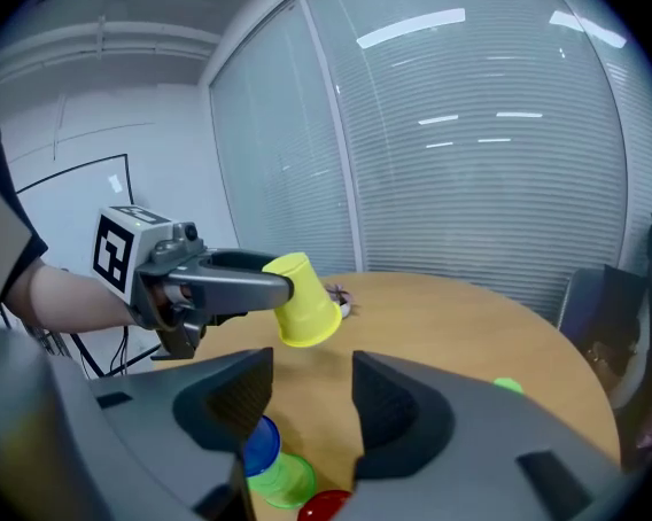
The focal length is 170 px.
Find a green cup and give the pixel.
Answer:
[284,477]

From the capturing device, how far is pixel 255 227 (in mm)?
1149

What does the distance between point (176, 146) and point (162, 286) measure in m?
1.624

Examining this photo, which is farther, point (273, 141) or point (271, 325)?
point (273, 141)

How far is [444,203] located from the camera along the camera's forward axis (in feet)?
1.702

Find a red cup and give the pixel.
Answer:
[318, 512]

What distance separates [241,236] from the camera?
1.299 m

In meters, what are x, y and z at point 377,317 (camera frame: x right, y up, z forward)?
(0.131, -0.144, 0.423)

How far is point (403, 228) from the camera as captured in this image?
2.077 feet

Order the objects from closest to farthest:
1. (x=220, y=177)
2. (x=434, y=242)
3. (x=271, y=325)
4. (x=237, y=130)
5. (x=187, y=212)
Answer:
1. (x=271, y=325)
2. (x=434, y=242)
3. (x=237, y=130)
4. (x=187, y=212)
5. (x=220, y=177)

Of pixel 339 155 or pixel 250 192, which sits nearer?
pixel 339 155

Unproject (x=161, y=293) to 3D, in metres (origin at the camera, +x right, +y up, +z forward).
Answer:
(-0.136, -0.027, 0.107)

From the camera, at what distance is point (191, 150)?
1018mm

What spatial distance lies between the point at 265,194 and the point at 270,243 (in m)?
0.319

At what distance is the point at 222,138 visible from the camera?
1054mm

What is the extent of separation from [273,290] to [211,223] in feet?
4.724

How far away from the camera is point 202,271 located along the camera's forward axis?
116 millimetres

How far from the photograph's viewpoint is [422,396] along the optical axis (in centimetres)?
4.8

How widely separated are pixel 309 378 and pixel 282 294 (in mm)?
241
